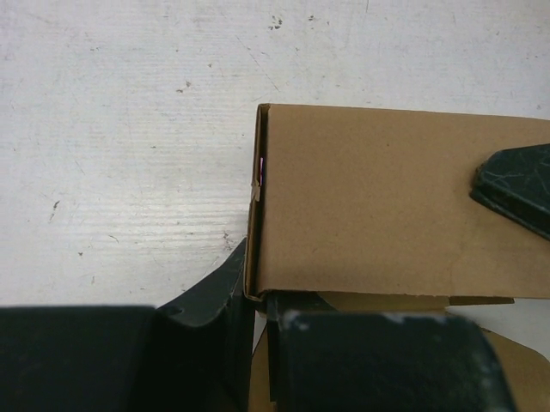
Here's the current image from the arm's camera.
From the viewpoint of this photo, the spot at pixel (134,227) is 7.5 inches away.
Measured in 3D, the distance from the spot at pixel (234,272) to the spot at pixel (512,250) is 3.1 inches.
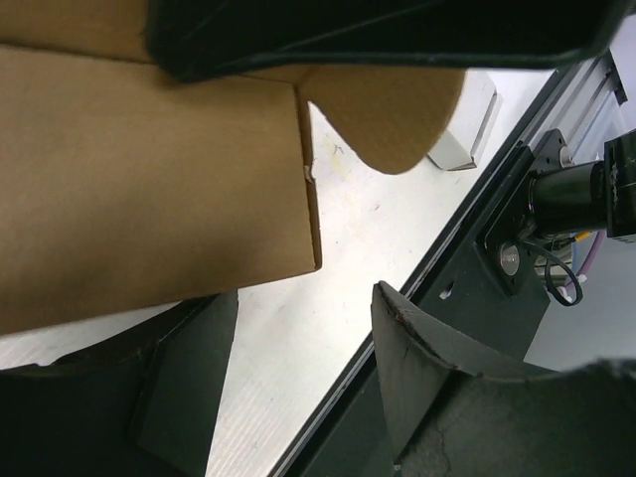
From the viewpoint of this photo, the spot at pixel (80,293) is 3.4 inches away.
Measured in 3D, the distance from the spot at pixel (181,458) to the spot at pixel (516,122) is 16.3 inches.
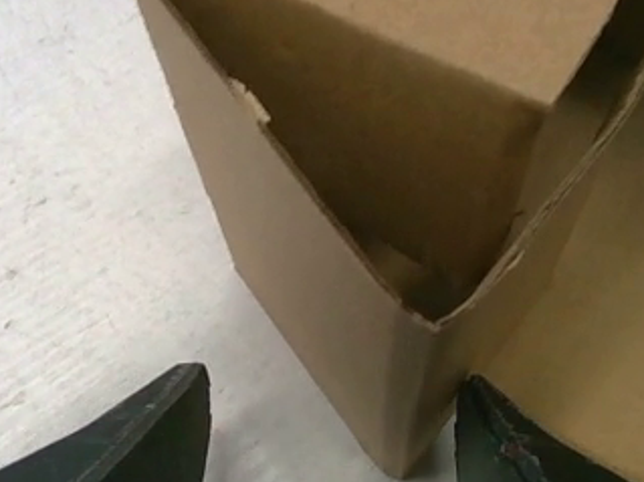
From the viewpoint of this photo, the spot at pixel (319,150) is 4.6 inches away.
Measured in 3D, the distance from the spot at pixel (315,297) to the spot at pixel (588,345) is 3.3 inches.
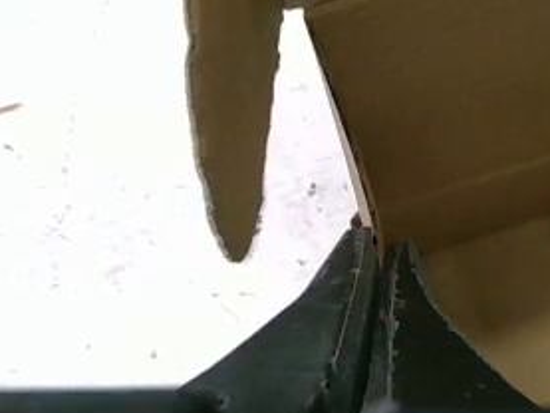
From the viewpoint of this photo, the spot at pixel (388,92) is 6.3 inches away.
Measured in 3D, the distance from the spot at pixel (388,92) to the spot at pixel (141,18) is 7.7 inches.
